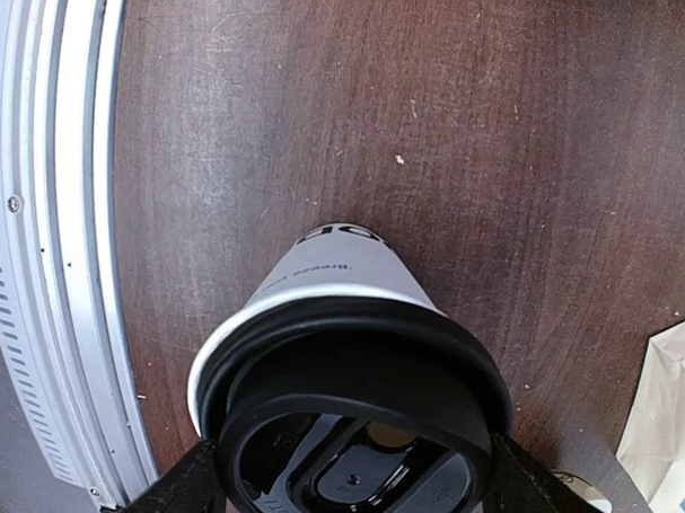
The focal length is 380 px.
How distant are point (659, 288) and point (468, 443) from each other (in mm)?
262

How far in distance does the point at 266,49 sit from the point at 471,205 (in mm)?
132

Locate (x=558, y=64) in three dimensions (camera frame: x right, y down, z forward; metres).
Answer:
(0.118, -0.106, 0.169)

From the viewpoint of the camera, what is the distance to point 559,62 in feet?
0.554

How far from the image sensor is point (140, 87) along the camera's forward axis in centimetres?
16.8

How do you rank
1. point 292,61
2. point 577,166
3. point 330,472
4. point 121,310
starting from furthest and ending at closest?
point 121,310, point 577,166, point 292,61, point 330,472

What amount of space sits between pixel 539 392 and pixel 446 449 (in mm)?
216

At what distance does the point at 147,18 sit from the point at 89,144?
7.6 cm

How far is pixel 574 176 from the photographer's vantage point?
191 millimetres

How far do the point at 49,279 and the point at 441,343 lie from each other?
243 millimetres

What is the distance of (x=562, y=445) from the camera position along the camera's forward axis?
26.8 cm

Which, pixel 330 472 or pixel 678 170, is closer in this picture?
pixel 330 472

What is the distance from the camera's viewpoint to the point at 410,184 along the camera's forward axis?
191 millimetres

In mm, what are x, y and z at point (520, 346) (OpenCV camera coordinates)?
(116, 59, 228)

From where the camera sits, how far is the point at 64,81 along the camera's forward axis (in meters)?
0.161

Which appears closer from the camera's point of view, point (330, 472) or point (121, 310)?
point (330, 472)

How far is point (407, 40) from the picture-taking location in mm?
166

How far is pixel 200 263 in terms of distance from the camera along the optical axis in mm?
201

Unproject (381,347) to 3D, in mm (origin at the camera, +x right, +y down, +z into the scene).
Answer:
(8, 19, 79)

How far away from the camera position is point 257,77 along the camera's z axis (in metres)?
0.170

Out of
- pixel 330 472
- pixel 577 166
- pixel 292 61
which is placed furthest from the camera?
pixel 577 166

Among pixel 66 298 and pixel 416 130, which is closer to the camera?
pixel 416 130
